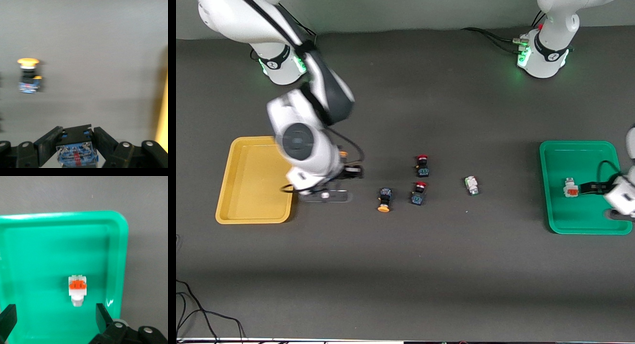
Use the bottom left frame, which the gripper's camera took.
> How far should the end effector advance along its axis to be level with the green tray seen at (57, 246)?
0.125m ahead.
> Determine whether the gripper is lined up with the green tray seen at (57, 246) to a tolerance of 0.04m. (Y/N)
N
